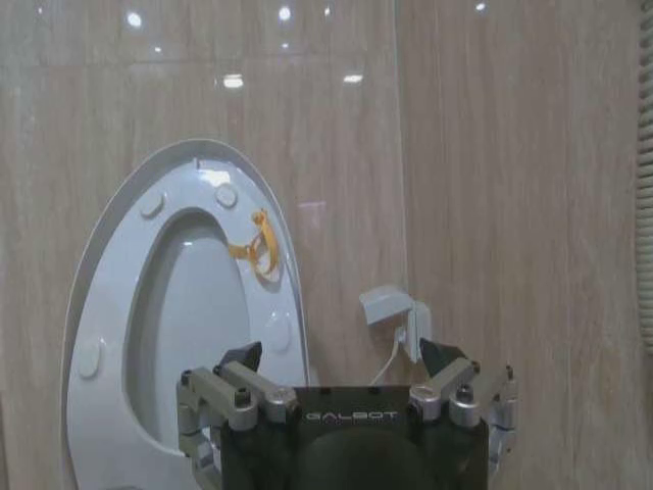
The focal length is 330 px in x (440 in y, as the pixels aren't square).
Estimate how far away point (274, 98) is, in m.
0.844
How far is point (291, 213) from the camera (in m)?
0.862
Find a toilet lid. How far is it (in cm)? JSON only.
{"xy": [164, 300], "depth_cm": 57.4}
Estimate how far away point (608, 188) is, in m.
0.314
